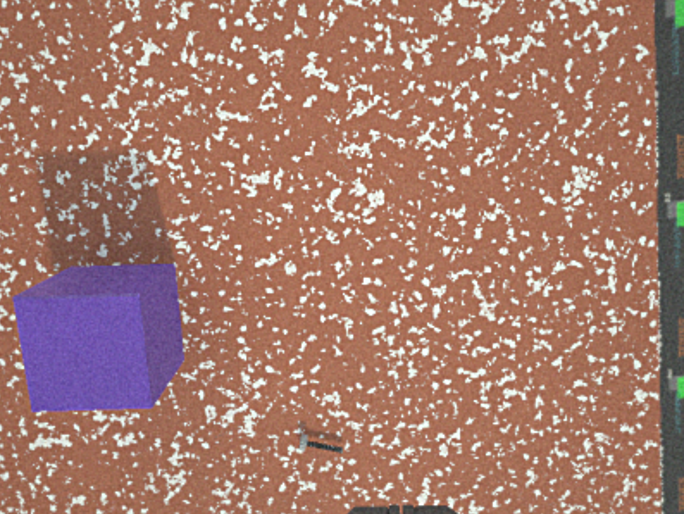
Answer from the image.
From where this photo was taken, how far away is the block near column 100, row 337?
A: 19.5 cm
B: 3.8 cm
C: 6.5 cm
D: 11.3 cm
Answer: A: 19.5 cm
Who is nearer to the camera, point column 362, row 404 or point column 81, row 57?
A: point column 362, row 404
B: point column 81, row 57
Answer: B: point column 81, row 57
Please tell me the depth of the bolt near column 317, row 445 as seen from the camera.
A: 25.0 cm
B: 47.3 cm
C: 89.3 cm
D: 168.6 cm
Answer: A: 25.0 cm
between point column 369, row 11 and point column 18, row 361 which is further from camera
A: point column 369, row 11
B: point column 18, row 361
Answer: B: point column 18, row 361
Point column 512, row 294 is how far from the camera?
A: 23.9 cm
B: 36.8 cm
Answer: A: 23.9 cm
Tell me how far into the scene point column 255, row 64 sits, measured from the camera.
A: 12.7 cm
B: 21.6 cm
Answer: B: 21.6 cm
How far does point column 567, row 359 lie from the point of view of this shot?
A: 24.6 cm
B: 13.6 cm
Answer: A: 24.6 cm
